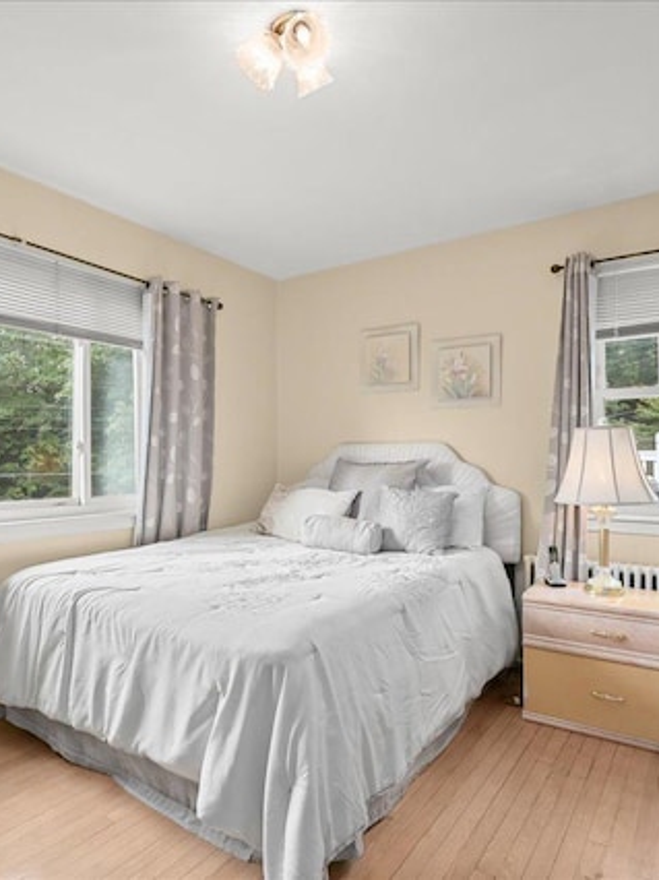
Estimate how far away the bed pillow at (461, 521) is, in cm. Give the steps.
Edges: (455, 486), (455, 548)
Physical span: about 33.1 cm
Apparent span = 548 - 486 = 62 px
Focal length: about 580 px
Distance = focal length * physical span / apparent span = 580 * 33.1 / 62 = 309.6 cm
